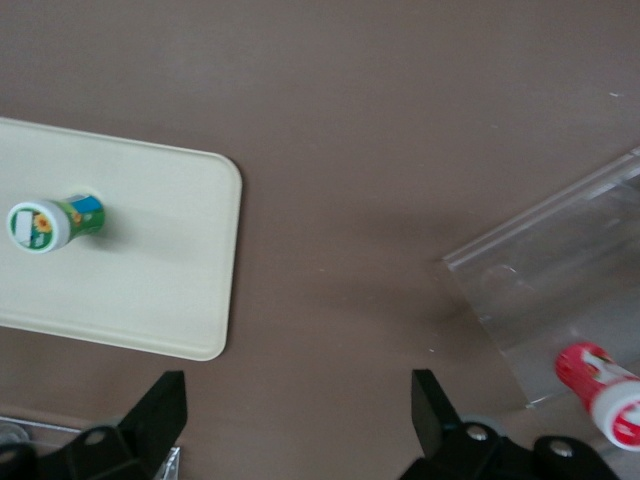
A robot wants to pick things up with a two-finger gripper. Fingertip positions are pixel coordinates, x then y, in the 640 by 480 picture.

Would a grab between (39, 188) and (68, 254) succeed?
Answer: Yes

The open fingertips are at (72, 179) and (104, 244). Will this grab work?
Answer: No

